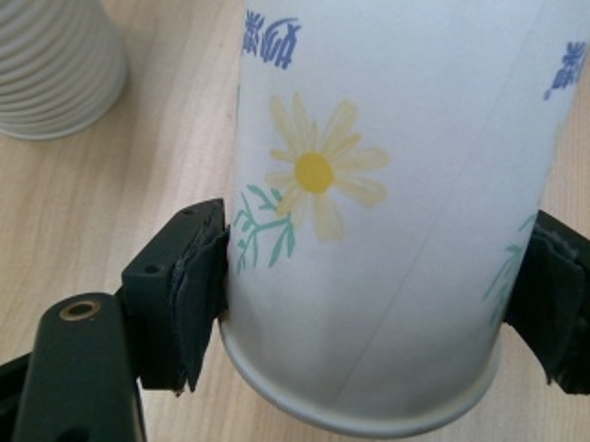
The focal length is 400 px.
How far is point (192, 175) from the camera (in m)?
0.181
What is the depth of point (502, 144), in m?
0.060
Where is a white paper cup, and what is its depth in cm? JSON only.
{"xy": [406, 96], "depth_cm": 5.7}
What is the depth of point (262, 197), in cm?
7.1
